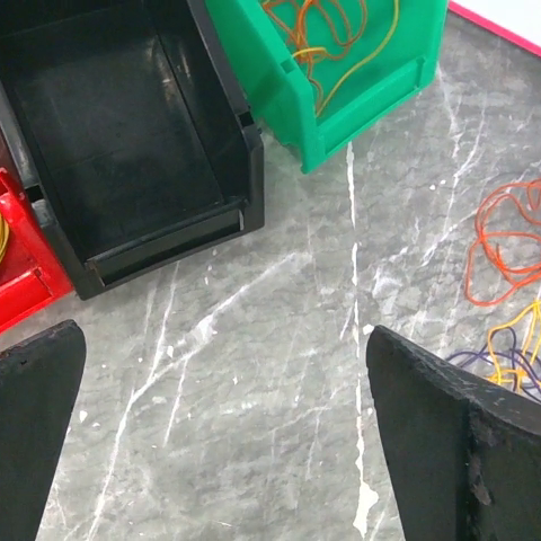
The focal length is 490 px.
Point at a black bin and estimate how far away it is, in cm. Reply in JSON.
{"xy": [113, 90], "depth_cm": 31.4}
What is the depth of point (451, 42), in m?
0.383
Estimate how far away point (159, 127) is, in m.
0.321
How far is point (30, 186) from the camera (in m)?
0.226
